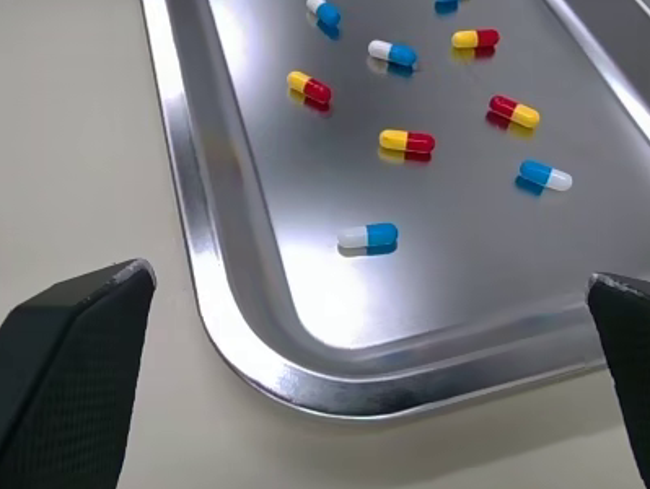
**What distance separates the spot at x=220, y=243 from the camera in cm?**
19.1

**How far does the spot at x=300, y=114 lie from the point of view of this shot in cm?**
25.2

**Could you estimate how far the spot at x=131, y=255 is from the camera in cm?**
21.7

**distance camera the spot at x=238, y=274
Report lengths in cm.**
19.5

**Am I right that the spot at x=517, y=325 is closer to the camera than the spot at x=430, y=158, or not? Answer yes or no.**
yes

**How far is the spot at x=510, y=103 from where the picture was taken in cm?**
24.6

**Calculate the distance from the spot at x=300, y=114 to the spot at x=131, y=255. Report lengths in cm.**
8.6

